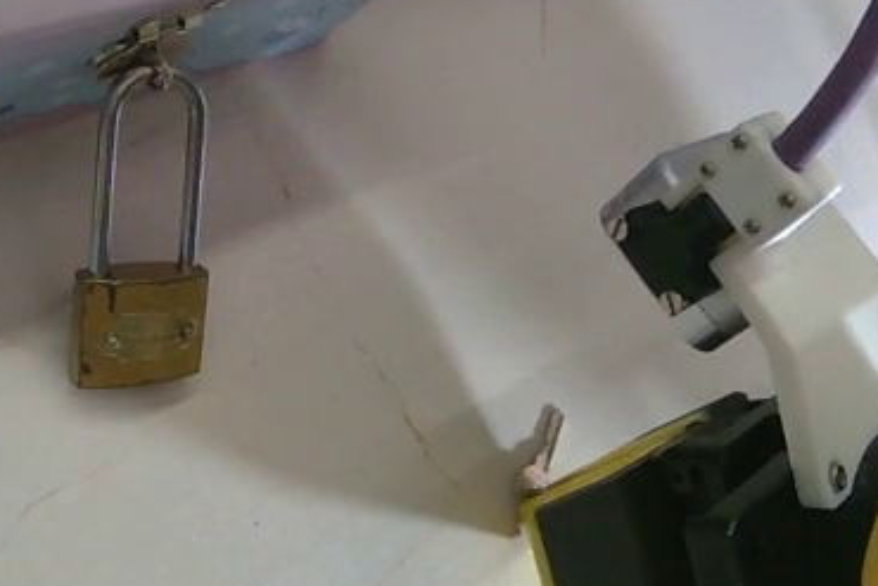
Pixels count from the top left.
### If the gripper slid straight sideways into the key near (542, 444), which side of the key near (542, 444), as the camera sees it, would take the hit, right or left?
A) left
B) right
A) left

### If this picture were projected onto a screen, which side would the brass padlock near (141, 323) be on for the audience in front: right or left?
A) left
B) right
A) left

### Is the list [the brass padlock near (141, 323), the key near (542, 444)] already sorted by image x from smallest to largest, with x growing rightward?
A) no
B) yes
B) yes

